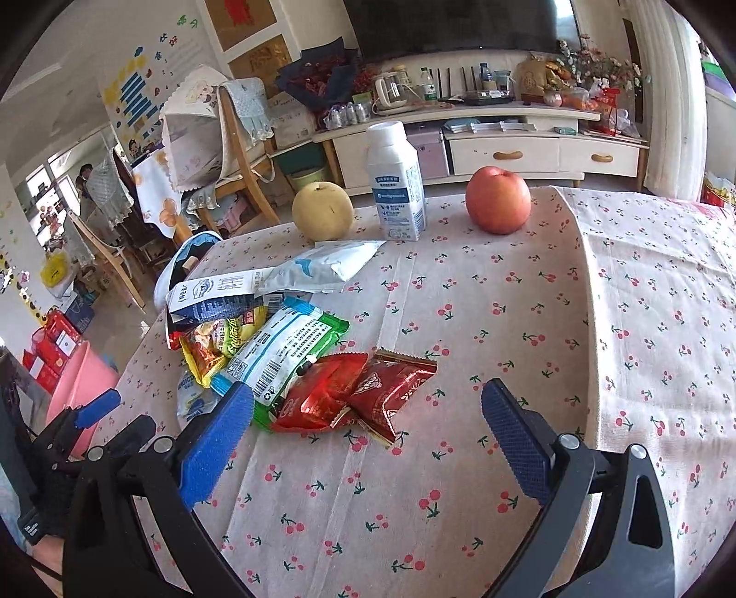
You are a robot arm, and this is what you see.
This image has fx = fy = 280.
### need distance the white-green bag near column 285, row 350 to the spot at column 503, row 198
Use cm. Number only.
26

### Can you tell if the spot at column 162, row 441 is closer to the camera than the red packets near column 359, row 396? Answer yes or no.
Yes

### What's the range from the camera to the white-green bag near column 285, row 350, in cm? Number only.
22

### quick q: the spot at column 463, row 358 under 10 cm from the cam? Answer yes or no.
No

